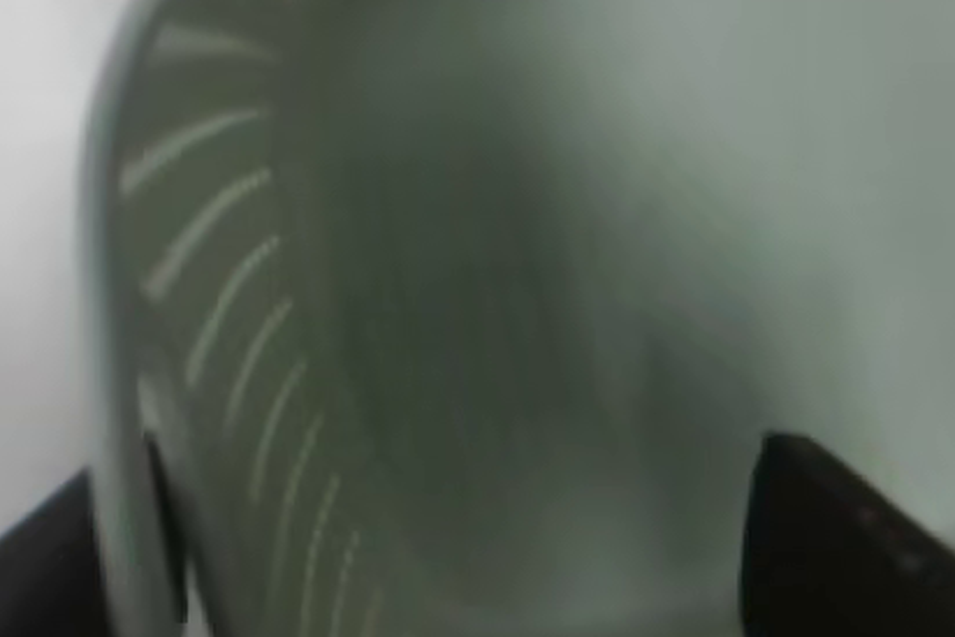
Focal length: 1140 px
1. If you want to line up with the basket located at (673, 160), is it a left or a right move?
right
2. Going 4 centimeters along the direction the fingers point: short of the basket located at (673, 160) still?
yes
